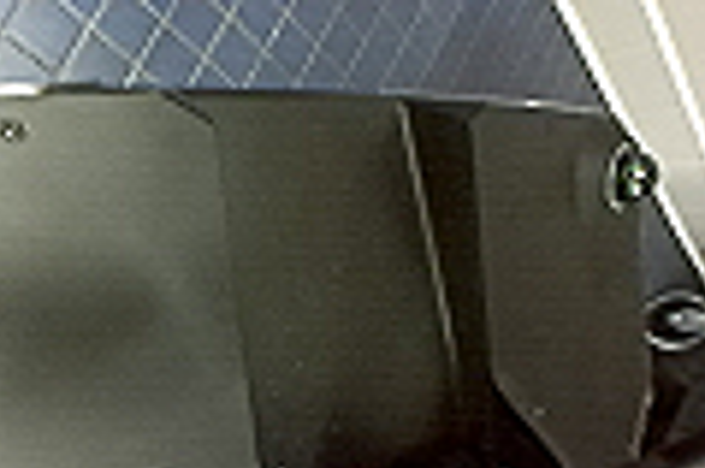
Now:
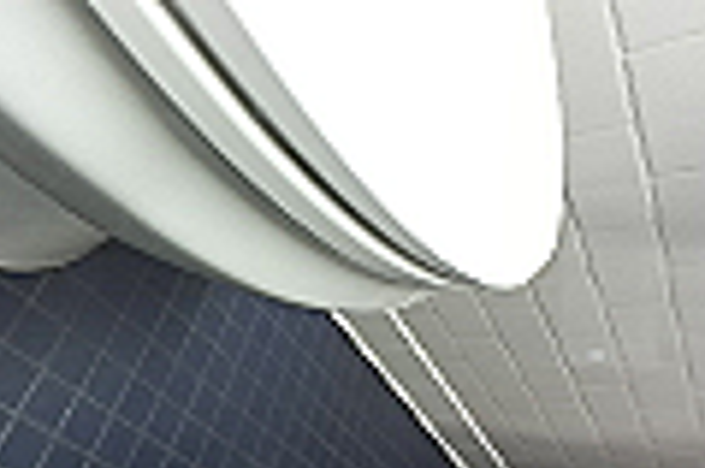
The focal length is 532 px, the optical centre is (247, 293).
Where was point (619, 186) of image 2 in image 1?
out of view
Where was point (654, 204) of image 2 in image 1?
out of view
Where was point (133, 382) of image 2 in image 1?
[336, 26]
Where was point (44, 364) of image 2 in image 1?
out of view
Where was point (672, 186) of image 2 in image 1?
out of view
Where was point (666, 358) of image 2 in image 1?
out of view
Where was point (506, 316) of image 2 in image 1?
out of view
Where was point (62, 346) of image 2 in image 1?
out of view
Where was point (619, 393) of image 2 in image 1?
out of view
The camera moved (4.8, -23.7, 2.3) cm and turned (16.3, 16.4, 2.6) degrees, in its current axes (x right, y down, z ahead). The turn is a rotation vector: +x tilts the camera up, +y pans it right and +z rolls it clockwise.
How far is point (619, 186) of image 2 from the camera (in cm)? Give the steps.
In image 1: out of view, so can't triangulate
Estimated depth ≈ 54.8 cm
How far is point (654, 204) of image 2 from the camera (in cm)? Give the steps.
In image 1: out of view, so can't triangulate
Estimated depth ≈ 55.1 cm
